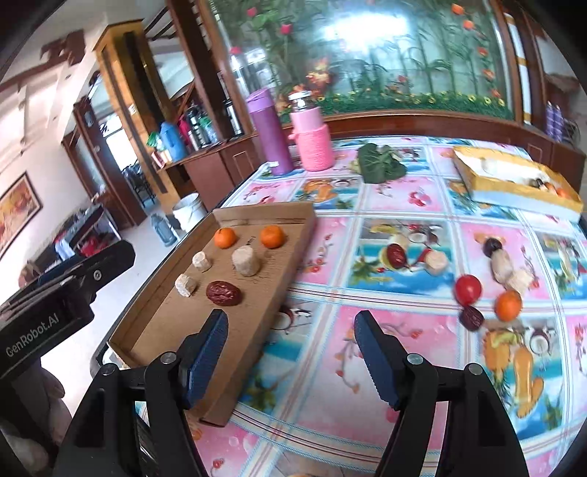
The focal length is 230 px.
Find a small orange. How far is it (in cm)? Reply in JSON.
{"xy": [272, 237], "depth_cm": 30.5}
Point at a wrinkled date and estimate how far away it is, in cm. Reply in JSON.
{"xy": [223, 294], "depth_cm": 24.8}
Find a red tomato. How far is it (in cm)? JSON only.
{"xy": [467, 287], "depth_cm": 16.1}
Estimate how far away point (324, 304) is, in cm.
23.0
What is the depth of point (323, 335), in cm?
20.3
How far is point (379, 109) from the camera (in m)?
1.020
